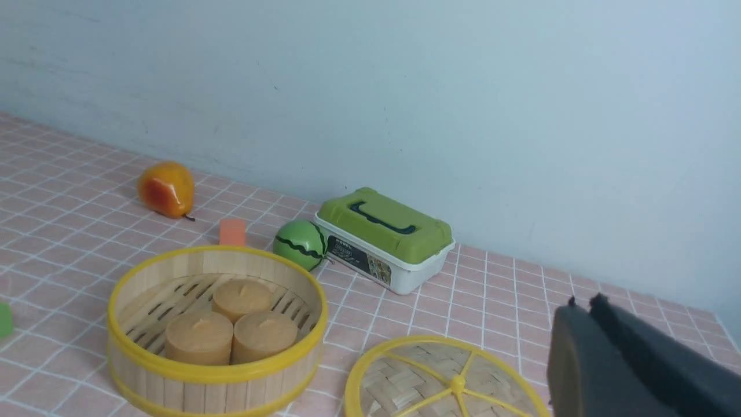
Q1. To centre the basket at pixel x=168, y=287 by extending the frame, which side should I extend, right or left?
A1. left

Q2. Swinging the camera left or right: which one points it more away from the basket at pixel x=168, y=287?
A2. right

